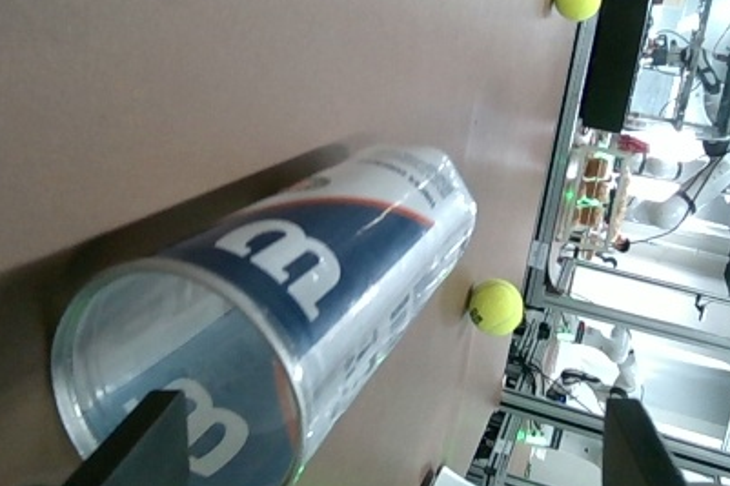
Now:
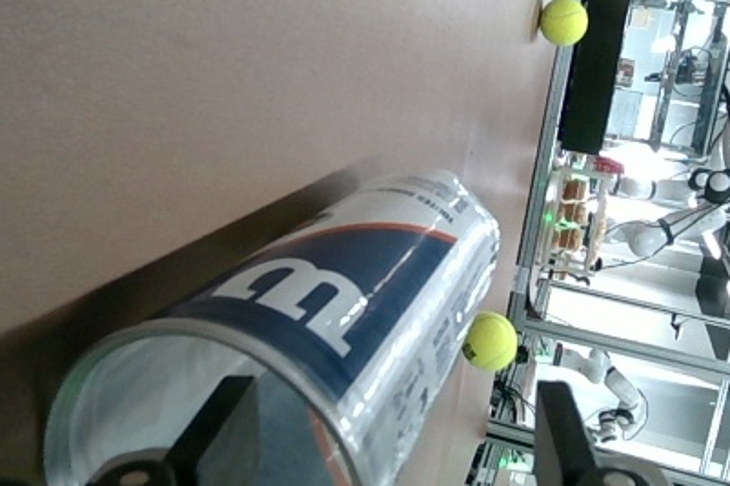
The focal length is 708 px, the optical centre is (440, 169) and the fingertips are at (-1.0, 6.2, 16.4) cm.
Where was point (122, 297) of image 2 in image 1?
[121, 241]
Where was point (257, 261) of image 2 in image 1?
[248, 218]
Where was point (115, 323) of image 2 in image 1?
[114, 259]
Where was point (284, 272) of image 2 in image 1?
[277, 234]
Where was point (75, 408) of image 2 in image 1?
[77, 323]
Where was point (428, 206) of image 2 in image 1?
[406, 180]
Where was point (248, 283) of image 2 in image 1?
[244, 240]
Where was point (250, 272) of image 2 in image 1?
[244, 229]
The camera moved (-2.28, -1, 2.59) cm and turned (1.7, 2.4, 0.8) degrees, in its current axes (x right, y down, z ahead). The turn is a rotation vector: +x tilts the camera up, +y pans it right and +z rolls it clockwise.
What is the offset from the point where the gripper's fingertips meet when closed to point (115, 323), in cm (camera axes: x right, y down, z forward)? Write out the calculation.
In image 1: (114, 259)
Lens distortion: small
Without the rotation = (114, 259) rotated by (-1.7, -2.4, -0.8) degrees = (77, 287)
Disparity in x = 77 - 115 = -38 px
Pixels from centre = 77 - 440 = -363 px
Depth = (focal length × move right - pixels from centre × move ahead) / disparity = (708 × (-2.28) - (-363) × 2.59) / (-38) = (-1614.24 - (-940.17)) / (-38) = -674.07 / (-38) = 17.7 cm
Right of the camera = (x - centre x) × depth / focal length = (115 - 440) × 17.7 / 708 = -8.1 cm
Down from the camera = (y - centre y) × depth / focal length = (323 - 169) × 17.7 / 708 = 3.8 cm
Offset = (right, down, depth) - fingertips = (-8.1, 3.8, 17.7) - (-1.0, 6.2, 16.4) = (-7.1, -2.4, 1.3) cm
If I closed now, would that point be between the fingertips? no
